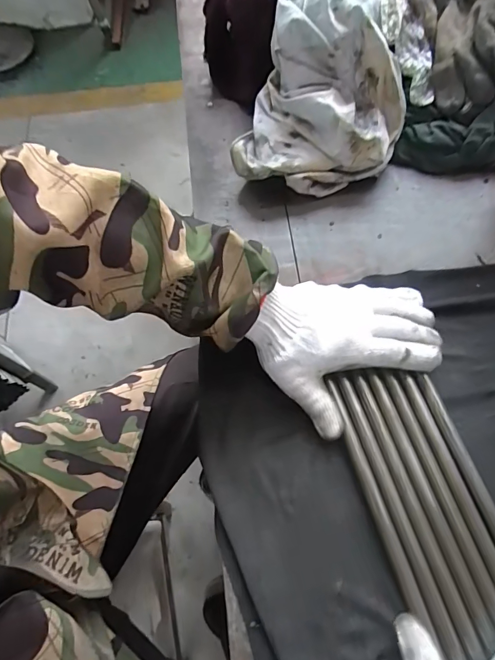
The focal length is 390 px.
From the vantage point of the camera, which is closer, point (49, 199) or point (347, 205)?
point (49, 199)

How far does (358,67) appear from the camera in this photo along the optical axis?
452 mm

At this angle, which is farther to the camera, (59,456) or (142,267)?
(59,456)

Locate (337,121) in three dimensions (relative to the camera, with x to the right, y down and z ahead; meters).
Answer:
(0.096, -0.216, 0.426)

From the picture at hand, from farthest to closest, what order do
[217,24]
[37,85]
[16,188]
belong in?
[37,85], [217,24], [16,188]

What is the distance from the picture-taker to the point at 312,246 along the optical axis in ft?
1.419

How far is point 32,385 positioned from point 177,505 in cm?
48.0

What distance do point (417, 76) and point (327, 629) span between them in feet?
1.906

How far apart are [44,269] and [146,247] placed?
0.067 metres

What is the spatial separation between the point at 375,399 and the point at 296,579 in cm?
16.4

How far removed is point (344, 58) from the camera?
1.463ft

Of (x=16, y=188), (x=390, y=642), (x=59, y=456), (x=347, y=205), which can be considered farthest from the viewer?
(x=347, y=205)

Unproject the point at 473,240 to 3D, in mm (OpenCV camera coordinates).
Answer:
(250, -96, 421)

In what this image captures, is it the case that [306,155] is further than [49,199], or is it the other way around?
[306,155]

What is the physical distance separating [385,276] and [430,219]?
0.306ft

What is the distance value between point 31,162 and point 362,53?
14.62 inches

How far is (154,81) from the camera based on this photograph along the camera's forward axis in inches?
61.78

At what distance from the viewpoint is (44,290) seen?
0.932ft

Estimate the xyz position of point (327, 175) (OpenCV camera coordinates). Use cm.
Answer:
(9.2, -17.1, 44.9)

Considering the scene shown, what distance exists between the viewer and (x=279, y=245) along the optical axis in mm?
431

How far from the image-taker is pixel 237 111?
1.748 ft

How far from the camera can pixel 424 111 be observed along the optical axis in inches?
18.65

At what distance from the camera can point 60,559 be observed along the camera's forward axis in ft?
0.995
